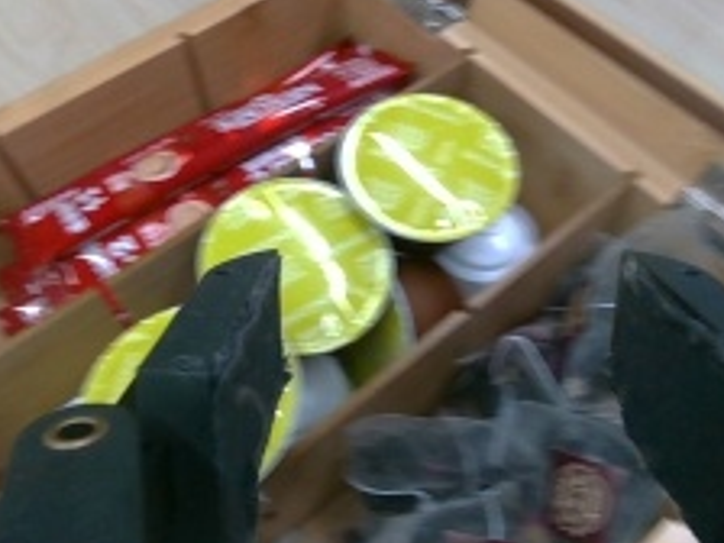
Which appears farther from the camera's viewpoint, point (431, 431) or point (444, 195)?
point (444, 195)

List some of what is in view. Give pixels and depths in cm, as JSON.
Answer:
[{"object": "capsules", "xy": [431, 166], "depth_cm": 20.8}, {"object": "tea bags", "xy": [496, 515], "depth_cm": 16.2}]

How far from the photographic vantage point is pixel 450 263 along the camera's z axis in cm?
23.1

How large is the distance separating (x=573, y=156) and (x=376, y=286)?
7.7 centimetres

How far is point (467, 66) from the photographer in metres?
0.23

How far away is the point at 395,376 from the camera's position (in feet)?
0.58

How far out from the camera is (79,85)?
0.752 feet

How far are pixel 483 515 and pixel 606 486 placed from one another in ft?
0.10

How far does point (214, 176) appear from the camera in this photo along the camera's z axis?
0.772 ft

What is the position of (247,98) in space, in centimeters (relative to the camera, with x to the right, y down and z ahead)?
(-4.1, -6.3, 25.5)

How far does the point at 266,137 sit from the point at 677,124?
13.0cm

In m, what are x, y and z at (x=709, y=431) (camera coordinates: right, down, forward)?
(0.036, 0.017, 0.072)

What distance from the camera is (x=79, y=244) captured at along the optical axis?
21.9 cm

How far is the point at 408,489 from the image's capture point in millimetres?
188

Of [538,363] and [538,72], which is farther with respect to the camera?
[538,72]

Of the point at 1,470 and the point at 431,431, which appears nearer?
the point at 431,431

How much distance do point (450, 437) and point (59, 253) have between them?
5.11 inches

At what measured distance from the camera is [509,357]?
0.20m
